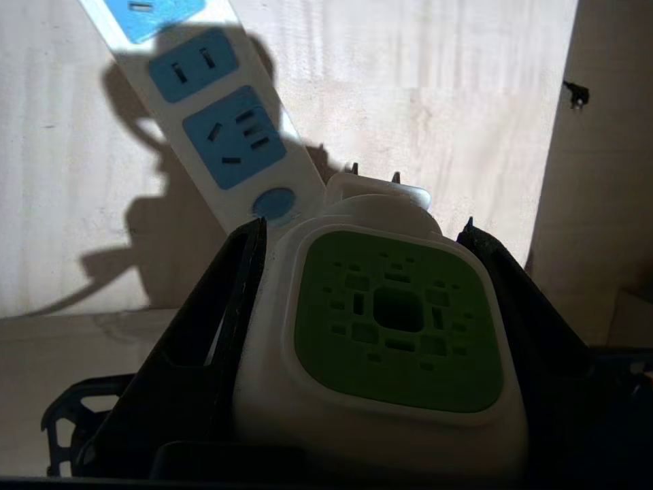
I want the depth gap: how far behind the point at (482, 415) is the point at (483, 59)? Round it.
7 inches

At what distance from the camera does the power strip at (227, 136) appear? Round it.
8 inches

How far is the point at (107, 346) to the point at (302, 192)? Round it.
38 inches

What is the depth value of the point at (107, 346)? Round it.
39 inches

